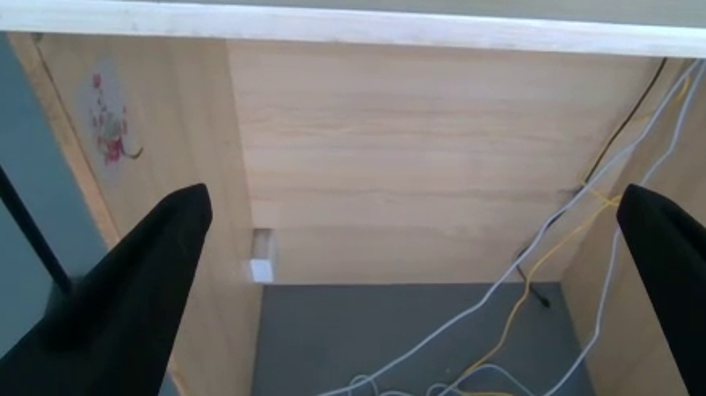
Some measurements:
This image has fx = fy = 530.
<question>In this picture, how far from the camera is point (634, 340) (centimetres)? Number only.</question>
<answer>102.9</answer>
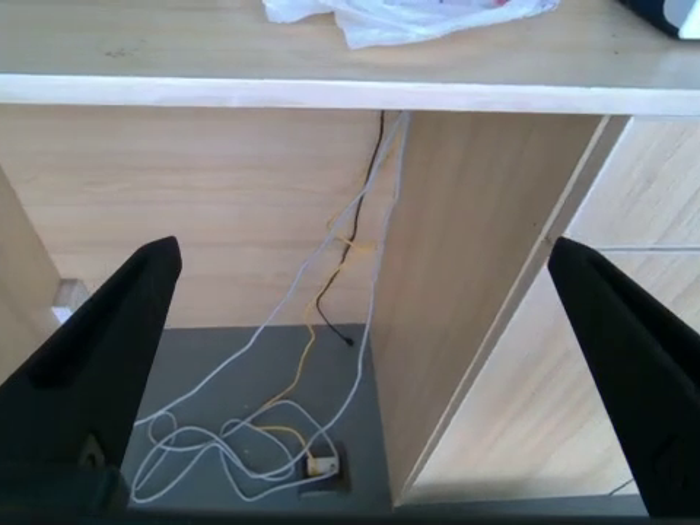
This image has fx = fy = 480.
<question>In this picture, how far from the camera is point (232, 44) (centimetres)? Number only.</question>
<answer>31.5</answer>
